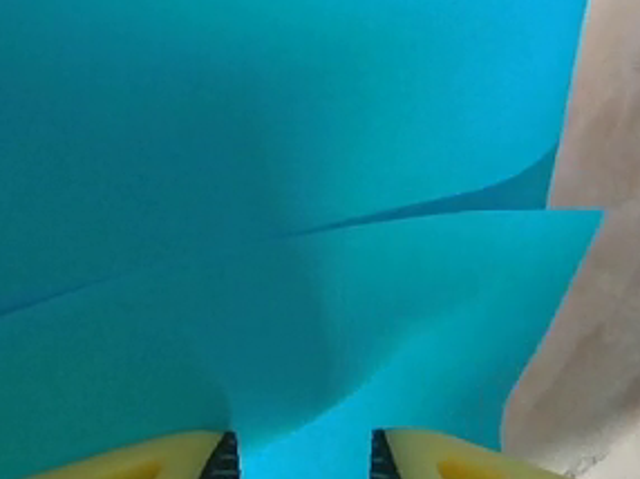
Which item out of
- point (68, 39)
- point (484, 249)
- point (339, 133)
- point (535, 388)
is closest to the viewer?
point (68, 39)

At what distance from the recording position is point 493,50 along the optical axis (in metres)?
0.097

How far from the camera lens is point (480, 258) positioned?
11.2 cm

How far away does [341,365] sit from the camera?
103mm

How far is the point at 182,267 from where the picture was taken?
0.082 m

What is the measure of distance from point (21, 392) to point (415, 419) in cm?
5.6

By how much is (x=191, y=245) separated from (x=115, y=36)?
0.072 ft

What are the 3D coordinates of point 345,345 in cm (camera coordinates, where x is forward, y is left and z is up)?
(10.2, -0.3, -1.2)

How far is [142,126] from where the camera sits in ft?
0.239

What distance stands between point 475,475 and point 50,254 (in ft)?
0.140

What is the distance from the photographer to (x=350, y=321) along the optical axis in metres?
0.100

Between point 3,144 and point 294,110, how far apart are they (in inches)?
1.10

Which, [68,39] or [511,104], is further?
[511,104]

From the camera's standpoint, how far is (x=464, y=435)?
0.416 ft

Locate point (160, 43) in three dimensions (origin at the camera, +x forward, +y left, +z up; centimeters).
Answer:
(7.1, 1.3, 1.6)

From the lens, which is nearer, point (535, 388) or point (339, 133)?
point (339, 133)

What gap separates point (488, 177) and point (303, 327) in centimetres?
3.0

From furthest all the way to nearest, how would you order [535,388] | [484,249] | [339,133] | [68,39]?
[535,388] > [484,249] > [339,133] > [68,39]

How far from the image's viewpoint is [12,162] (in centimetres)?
6.7

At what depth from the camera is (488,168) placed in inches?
4.16

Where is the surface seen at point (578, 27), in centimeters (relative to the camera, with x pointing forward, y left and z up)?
(10.6, -3.1, 2.6)

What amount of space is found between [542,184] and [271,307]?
1.70 inches
